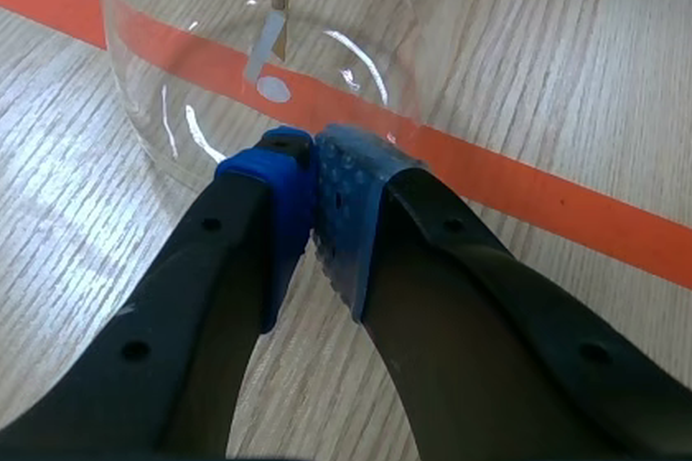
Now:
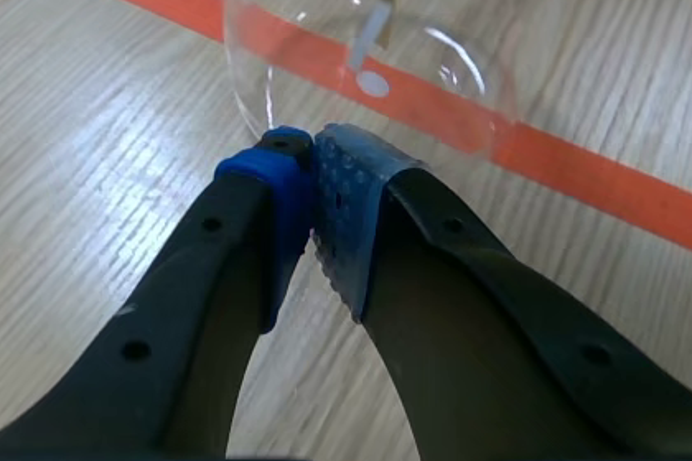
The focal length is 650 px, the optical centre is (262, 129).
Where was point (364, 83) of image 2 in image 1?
[265, 90]
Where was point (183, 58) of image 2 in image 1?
[74, 71]
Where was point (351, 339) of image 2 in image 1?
[260, 368]
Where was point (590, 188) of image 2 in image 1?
[493, 189]
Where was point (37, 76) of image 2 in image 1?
out of view
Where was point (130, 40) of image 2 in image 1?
[15, 54]
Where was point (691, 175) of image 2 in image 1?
[587, 170]
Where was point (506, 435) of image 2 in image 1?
on the gripper
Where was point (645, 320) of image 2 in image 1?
hidden
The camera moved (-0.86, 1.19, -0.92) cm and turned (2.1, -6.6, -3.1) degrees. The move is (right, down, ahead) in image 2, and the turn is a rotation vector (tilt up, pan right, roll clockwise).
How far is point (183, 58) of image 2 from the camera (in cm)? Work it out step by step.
Same point in image 1: (74, 71)
Lens distortion: small
Corrected for the turn = (74, 71) rotated by (-2.1, 6.6, 3.1) degrees = (156, 88)
Disparity in y = 88 - 58 = 30 px
Pixels from centre = 88 - 129 = -41 px
Depth = (focal length * move down - pixels from centre * move ahead) / disparity = (650 * 1.19 - (-41) * (-0.92)) / 30 = (773.5 - 37.72) / 30 = 735.78 / 30 = 24.5 cm
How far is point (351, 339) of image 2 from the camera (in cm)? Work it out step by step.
Same point in image 1: (260, 368)
Lens distortion: small
Corrected for the turn = (260, 368) rotated by (-2.1, 6.6, 3.1) degrees = (322, 398)
Disparity in y = 398 - 339 = 59 px
Pixels from centre = 398 - 129 = 269 px
Depth = (focal length * move down - pixels from centre * move ahead) / disparity = (650 * 1.19 - 269 * (-0.92)) / 59 = (773.5 - (-247.48)) / 59 = 1020.98 / 59 = 17.3 cm
